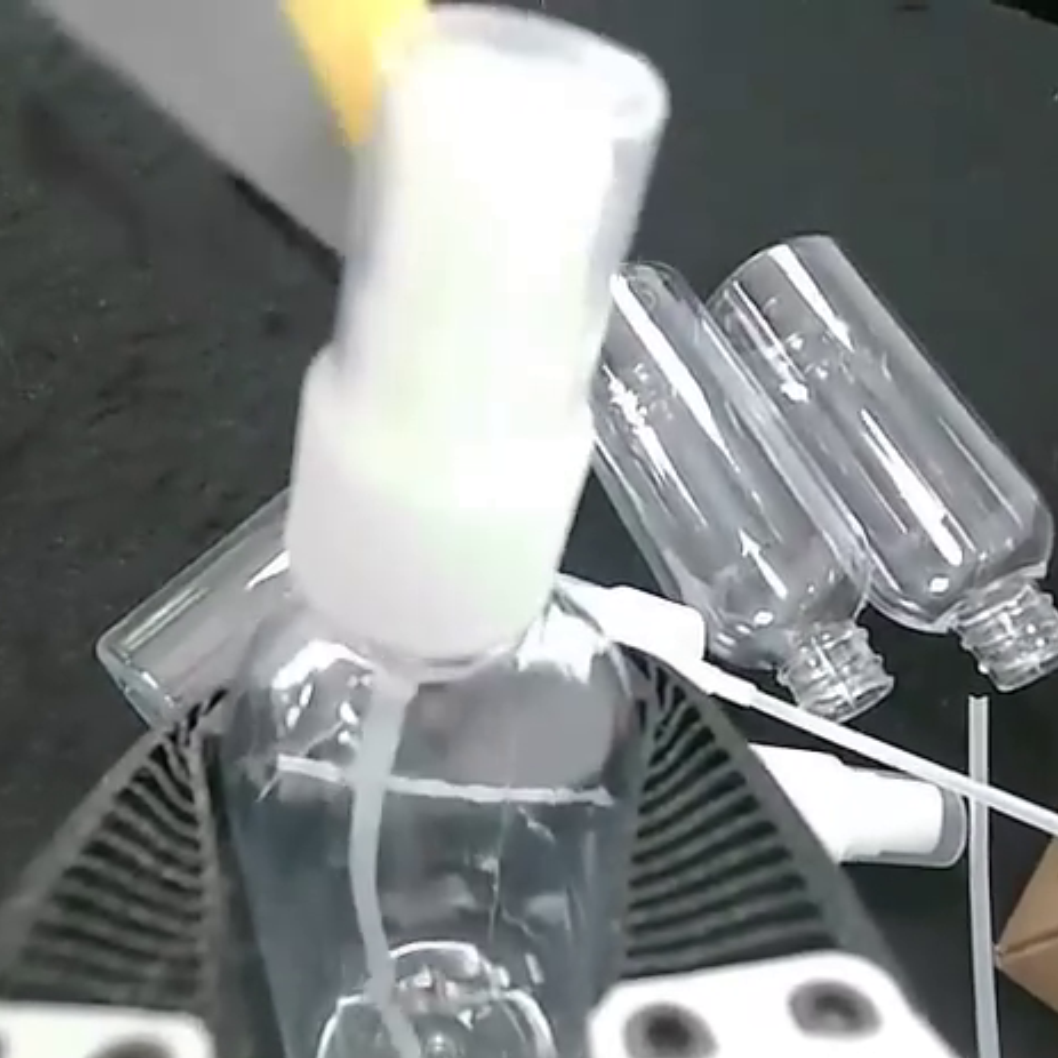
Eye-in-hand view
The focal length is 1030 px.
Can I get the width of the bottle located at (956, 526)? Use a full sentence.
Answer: The real-world width of the bottle located at (956, 526) is close to 3.7 cm.
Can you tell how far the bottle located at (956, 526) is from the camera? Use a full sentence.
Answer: The estimated depth of the bottle located at (956, 526) from the camera is 22.3 cm.
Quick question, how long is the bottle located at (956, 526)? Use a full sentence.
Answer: The actual length of the bottle located at (956, 526) is close to 11.6 cm.
